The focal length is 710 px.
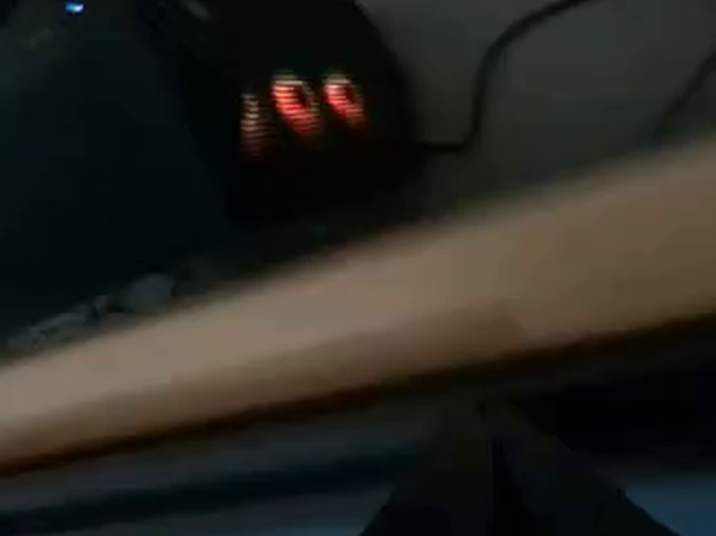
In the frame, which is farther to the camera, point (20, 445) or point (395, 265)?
point (20, 445)

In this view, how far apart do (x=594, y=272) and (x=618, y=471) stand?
3.6cm

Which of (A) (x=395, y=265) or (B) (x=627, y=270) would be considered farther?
(A) (x=395, y=265)

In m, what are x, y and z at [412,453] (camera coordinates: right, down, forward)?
(0.010, 0.035, 0.133)

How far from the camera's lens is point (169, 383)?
6.02 inches

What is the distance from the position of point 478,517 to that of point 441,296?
2.33 inches

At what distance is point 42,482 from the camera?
0.587 ft

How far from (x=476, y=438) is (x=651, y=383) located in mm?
37

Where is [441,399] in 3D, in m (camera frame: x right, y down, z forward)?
(0.015, 0.024, 0.127)

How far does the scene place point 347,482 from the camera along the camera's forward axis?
5.65 inches

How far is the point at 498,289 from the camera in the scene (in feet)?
0.39

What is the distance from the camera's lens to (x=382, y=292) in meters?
0.13

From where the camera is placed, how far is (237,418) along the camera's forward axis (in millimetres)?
148

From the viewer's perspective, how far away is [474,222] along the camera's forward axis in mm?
123

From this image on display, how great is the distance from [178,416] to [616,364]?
0.09 meters

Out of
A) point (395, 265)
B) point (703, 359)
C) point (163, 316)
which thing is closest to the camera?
point (703, 359)

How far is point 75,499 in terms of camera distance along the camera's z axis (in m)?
0.18

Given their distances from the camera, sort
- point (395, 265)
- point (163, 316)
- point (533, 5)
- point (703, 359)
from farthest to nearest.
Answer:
point (533, 5), point (163, 316), point (395, 265), point (703, 359)

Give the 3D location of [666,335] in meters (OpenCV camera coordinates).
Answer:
(0.048, 0.010, 0.106)

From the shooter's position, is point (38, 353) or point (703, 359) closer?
point (703, 359)

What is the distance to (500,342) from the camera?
11.9cm

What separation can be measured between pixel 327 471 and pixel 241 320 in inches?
1.37
